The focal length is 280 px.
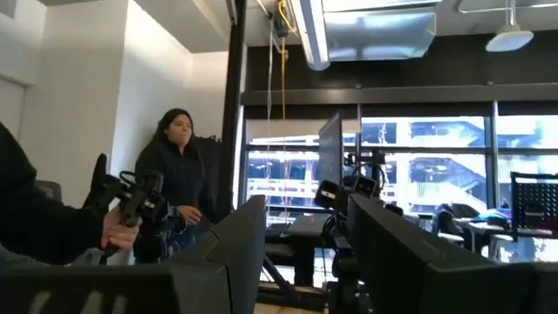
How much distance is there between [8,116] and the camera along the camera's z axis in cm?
300.7

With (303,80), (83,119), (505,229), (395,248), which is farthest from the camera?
(303,80)

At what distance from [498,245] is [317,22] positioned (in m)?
2.73

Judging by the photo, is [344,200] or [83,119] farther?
[83,119]

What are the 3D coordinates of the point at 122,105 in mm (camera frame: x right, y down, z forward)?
(-1763, -575, 3046)

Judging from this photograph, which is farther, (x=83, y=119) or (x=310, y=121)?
(x=310, y=121)

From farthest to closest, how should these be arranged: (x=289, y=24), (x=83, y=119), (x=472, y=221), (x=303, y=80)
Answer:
(x=303, y=80) → (x=289, y=24) → (x=83, y=119) → (x=472, y=221)

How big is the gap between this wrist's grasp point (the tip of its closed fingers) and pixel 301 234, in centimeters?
109.3

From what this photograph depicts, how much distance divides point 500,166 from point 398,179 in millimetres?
1273

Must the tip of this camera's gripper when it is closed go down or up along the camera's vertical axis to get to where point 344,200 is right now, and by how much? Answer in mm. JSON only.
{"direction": "down", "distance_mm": 76}

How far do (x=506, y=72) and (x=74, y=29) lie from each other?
5.23 m

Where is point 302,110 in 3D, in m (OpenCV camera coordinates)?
(0.263, -0.712, 4.219)

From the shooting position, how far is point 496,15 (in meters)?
3.19

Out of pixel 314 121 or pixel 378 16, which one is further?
pixel 314 121

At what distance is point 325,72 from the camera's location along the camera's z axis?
408.4 centimetres

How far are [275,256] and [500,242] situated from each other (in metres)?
2.60

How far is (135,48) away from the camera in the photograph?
321.2cm

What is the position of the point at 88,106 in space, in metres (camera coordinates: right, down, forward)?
(-2.125, -0.554, 3.026)

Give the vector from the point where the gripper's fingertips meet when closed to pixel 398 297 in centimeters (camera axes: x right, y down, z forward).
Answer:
(1.8, 1.7, -3.9)

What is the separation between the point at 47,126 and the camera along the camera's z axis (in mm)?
3082

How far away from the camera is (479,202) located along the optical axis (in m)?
3.57

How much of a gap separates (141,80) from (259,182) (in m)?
2.04

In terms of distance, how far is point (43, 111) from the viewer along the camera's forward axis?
122.74 inches

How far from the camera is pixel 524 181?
6.943ft

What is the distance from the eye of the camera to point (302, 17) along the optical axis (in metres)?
2.49

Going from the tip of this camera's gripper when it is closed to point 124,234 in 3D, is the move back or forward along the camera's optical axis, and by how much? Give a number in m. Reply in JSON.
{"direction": "forward", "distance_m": 0.486}

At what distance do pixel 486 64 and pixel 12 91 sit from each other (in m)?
5.61
